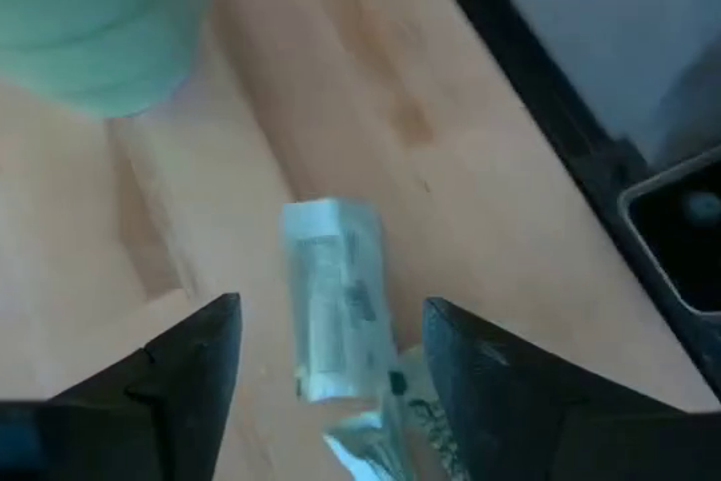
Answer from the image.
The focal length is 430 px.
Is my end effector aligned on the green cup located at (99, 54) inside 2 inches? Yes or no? No.
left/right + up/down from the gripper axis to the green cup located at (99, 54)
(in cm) Left: 6.4 centimetres, up: 6.4 centimetres.
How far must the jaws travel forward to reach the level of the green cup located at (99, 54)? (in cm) Roughly 2.9 centimetres.
